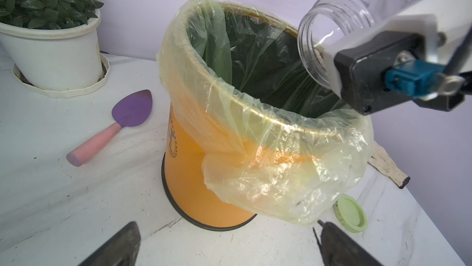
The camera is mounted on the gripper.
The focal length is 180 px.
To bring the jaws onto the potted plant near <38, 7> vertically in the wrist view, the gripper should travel 120 mm up.
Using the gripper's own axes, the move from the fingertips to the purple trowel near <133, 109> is 225 mm left, 56 mm down and 320 mm forward.
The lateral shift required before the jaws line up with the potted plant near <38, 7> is 295 mm left.
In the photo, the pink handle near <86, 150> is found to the left of the gripper.
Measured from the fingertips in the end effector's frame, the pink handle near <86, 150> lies 245 mm left, 77 mm down and 192 mm forward.
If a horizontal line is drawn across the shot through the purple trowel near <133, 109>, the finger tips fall below it.
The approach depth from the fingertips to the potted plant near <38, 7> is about 259 mm.
